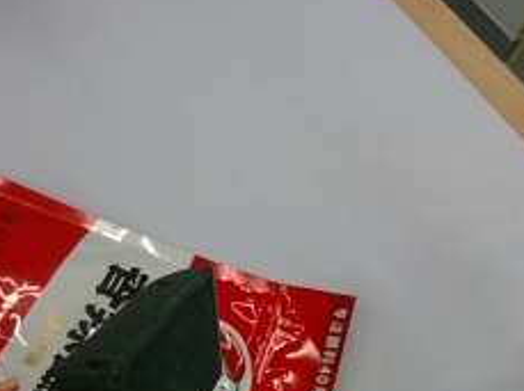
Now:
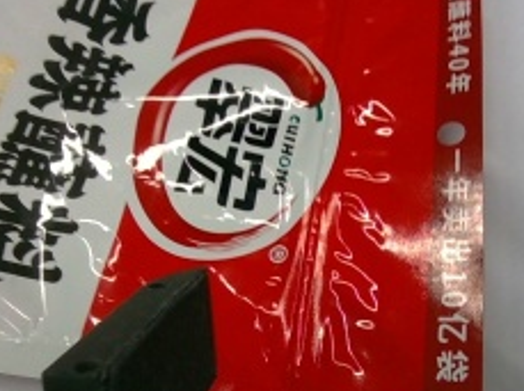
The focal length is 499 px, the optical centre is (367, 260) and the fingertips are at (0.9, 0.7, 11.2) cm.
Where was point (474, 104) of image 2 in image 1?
out of view
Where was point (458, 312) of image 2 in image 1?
out of view
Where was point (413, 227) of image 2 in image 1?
out of view
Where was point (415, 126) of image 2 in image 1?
out of view
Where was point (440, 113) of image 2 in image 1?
out of view
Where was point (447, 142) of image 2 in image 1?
out of view
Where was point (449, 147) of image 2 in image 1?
out of view
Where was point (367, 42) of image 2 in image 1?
[276, 345]
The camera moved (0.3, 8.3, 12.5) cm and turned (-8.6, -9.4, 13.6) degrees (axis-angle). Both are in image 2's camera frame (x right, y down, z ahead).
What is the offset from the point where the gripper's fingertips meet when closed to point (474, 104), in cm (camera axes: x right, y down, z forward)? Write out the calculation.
Same point in image 1: out of view, so can't triangulate
Depth by eye: about 14.4 cm
Right of the camera = (x - centre x) * depth / focal length = (474 - 367) * 14.4 / 499 = 3.1 cm
Down from the camera = (y - centre y) * depth / focal length = (104 - 260) * 14.4 / 499 = -4.5 cm
From the fingertips = (right, down, depth) - fingertips = (3.1, -4.5, 14.4) - (0.9, 0.7, 11.2) = (2.2, -5.2, 3.2) cm
If I closed now, would that point be between the fingertips? no
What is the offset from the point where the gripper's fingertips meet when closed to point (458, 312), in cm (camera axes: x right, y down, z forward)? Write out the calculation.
Same point in image 1: out of view, so can't triangulate
Depth by eye: about 12.0 cm
Right of the camera = (x - centre x) * depth / focal length = (458 - 367) * 12.0 / 499 = 2.2 cm
Down from the camera = (y - centre y) * depth / focal length = (312 - 260) * 12.0 / 499 = 1.3 cm
From the fingertips = (right, down, depth) - fingertips = (2.2, 1.3, 12.0) - (0.9, 0.7, 11.2) = (1.3, 0.6, 0.8) cm
If I closed now, would that point be between the fingertips? maybe
